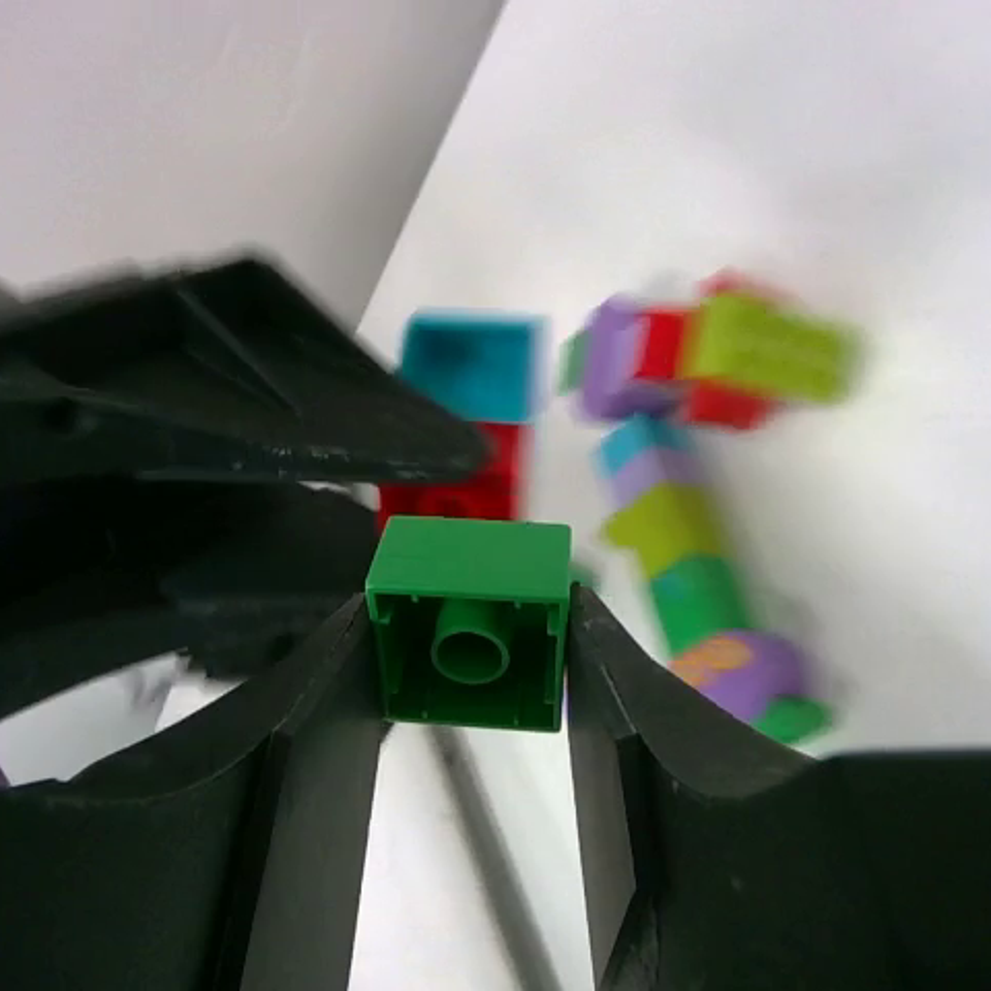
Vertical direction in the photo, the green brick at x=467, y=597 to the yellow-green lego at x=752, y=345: up.
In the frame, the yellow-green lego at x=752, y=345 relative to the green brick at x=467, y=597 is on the right.
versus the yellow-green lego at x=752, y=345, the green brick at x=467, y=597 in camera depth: closer
